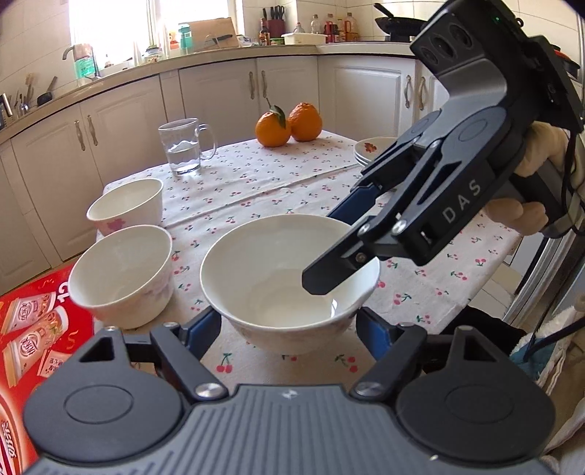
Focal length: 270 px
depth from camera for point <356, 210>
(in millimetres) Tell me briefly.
Estimated at 197 millimeters.
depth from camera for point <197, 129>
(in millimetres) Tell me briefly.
Estimated at 457 millimeters.
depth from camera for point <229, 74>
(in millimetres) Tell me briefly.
Estimated at 1066 millimeters.
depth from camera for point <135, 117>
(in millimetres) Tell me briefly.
Estimated at 941 millimeters.
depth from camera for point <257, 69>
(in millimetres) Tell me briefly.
Estimated at 1120 millimeters.
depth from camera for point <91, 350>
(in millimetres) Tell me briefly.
Estimated at 69 millimeters.
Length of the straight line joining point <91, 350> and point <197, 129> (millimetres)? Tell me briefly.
I'd say 476 millimeters.
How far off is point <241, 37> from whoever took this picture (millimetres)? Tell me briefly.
It's about 1327 millimeters away.
